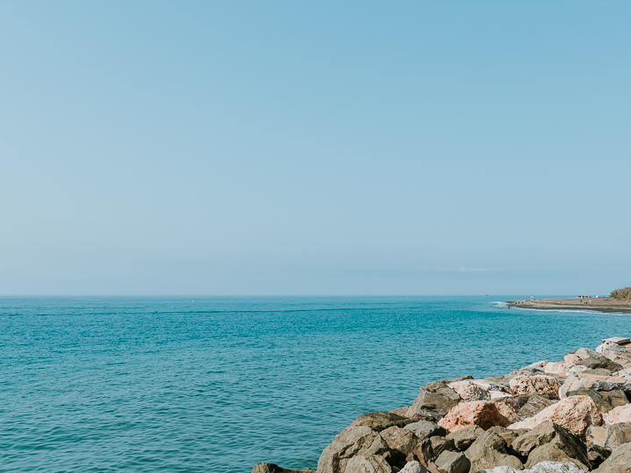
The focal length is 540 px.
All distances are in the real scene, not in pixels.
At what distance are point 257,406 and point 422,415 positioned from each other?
8425 mm

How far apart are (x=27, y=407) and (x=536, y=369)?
23315 mm

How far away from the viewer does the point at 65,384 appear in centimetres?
2990

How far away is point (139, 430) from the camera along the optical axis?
19.3 metres

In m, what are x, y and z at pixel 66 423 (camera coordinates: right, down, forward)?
(-9.26, 7.05, 20.72)

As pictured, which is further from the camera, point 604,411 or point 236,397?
point 236,397

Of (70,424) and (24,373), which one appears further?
(24,373)

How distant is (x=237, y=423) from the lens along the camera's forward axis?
1976cm

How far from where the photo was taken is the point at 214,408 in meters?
22.5

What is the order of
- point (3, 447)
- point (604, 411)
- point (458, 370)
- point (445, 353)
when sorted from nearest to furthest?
point (604, 411), point (3, 447), point (458, 370), point (445, 353)

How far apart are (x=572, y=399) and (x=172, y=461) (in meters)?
11.1

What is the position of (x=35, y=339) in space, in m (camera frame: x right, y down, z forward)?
(-30.03, 11.15, 59.96)

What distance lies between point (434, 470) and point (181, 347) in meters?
40.1

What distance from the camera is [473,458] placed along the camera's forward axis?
1111 cm

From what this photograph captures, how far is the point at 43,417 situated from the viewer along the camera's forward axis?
21928mm

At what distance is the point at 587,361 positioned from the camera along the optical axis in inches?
954

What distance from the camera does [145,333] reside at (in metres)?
64.8

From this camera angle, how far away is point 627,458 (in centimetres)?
907

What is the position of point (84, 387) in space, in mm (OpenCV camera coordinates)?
(-11906, 7876, 28620)

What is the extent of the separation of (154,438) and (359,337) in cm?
3987

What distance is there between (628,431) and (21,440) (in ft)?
60.4

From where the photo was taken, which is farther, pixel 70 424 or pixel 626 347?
pixel 626 347

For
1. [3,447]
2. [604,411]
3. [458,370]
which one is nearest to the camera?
[604,411]
